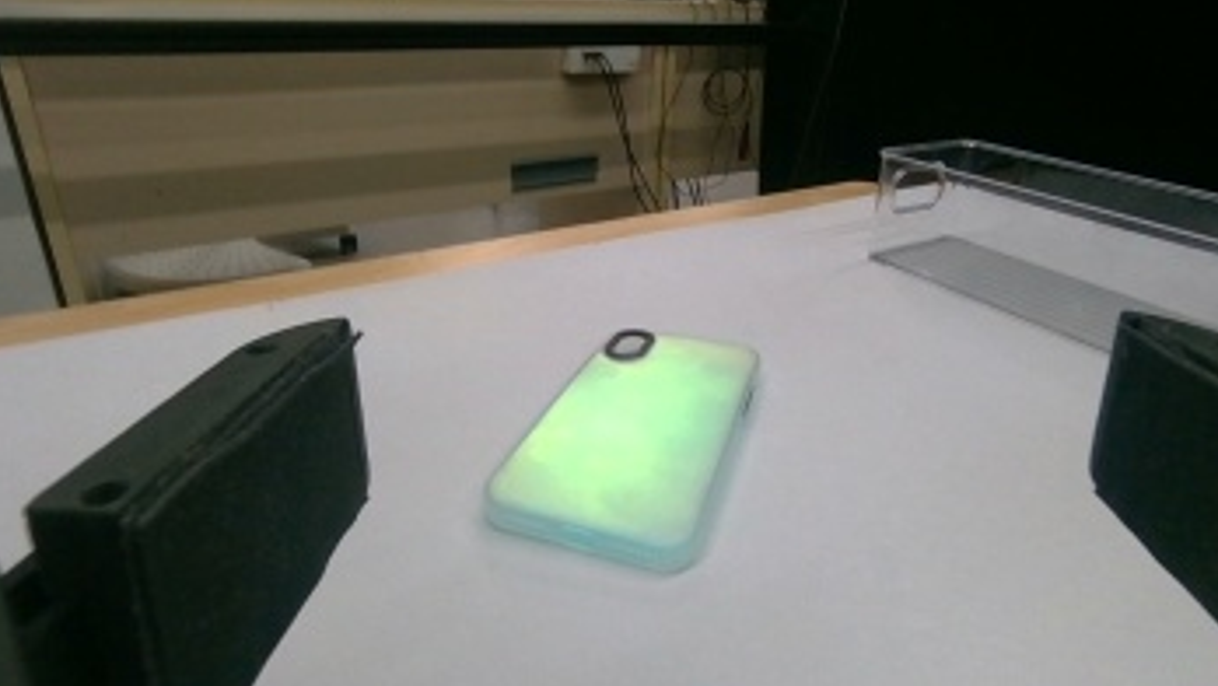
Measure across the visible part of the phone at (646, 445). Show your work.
Real span ≈ 7.5 cm
Edges: (539, 416), (728, 468)
Span in the image = sqrt((728 - 539)^2 + (468 - 416)^2) = 196 px
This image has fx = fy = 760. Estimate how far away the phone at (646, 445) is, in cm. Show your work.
Depth = focal length * real span / span in the image = 760 * 7.5 / 196 = 29.1 cm
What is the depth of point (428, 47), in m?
1.095
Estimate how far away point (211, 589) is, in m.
0.063
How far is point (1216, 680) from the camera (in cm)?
20.3
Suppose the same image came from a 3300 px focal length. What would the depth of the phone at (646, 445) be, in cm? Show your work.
Depth = focal length * real span / span in the image = 3300 * 7.5 / 196 = 126.3 cm
